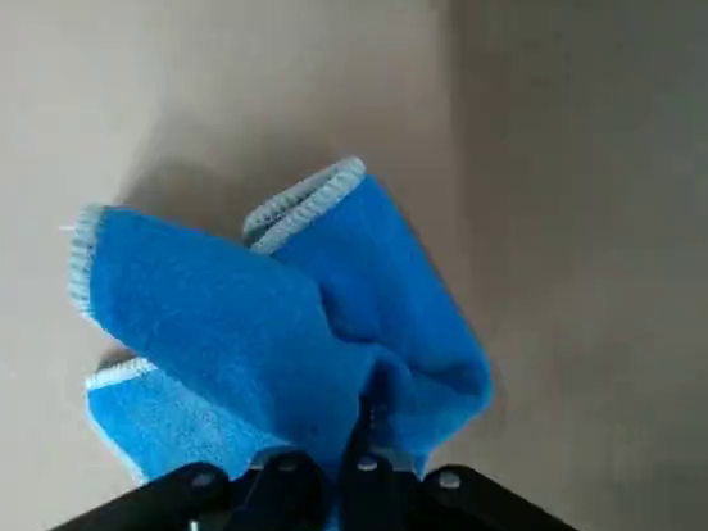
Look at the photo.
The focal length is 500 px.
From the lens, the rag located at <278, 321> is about 13.6 cm away.
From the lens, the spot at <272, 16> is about 13.5 cm away.
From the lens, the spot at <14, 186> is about 16.0 cm away.
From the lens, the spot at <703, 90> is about 13.3 cm away.
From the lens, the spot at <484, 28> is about 13.2 cm away.
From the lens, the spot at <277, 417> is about 13.2 cm away.
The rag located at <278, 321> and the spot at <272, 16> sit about 8.3 cm from each other.
